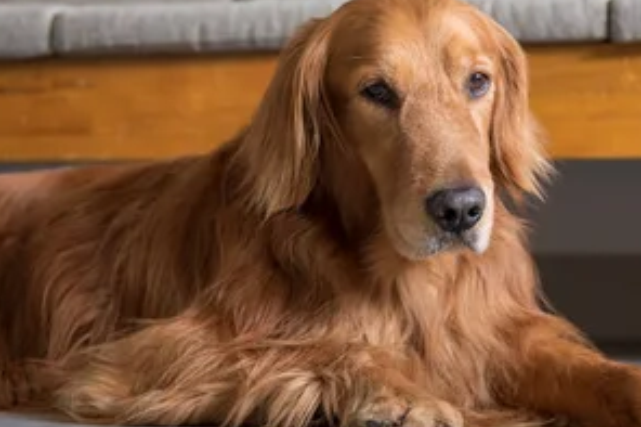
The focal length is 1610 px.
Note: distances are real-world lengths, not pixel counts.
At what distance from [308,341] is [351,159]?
0.79 feet

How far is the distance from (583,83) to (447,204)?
0.76 meters

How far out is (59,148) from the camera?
9.11 feet

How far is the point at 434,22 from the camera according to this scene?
2.04 m

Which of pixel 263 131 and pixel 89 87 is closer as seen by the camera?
pixel 263 131

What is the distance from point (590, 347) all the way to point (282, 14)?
2.71 ft

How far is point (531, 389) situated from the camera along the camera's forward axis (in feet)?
6.86

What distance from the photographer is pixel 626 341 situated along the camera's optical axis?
3.45m

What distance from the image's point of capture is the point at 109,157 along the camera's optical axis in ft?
9.00

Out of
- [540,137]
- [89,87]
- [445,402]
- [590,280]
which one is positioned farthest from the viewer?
[590,280]

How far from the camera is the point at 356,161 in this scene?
6.79 ft

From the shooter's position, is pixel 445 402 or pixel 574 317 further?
pixel 574 317

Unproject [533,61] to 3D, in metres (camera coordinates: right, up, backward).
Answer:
(0.34, 0.24, -2.59)

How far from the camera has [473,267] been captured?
2146 millimetres

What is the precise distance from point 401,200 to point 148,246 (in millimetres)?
511

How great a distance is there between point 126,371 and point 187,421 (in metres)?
0.12

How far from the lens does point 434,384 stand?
6.86 ft

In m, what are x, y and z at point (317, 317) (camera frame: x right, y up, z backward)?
(0.00, -0.14, -2.11)

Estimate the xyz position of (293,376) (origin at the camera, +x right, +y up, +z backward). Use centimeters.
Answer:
(-3, -20, -201)

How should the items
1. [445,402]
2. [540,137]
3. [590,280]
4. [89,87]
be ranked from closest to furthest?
[445,402] → [540,137] → [89,87] → [590,280]

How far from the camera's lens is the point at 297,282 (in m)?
2.13

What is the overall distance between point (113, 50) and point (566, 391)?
1.10 m

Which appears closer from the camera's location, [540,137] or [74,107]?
[540,137]
